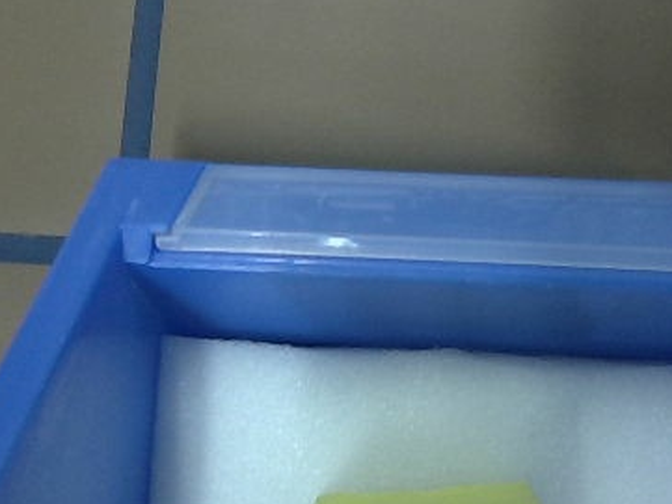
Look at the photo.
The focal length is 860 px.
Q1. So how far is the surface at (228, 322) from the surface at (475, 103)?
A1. About 114 mm

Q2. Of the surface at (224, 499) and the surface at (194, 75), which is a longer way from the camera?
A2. The surface at (194, 75)

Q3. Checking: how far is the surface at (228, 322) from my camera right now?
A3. About 254 mm

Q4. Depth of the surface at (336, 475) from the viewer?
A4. About 253 mm

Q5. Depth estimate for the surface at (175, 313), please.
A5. About 250 mm

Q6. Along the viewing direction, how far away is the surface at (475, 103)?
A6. About 293 mm

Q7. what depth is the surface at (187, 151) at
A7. About 300 mm

